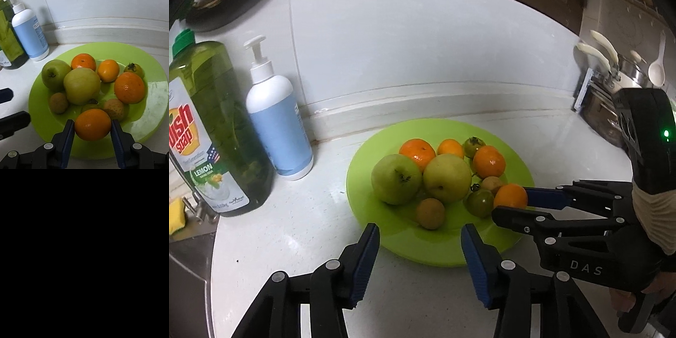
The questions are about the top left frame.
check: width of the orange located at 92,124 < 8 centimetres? Yes.
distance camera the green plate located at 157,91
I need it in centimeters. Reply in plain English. The green plate located at 157,91 sits about 15.4 centimetres away.
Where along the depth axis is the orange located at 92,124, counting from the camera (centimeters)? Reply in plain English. I'd say 10.5 centimetres.
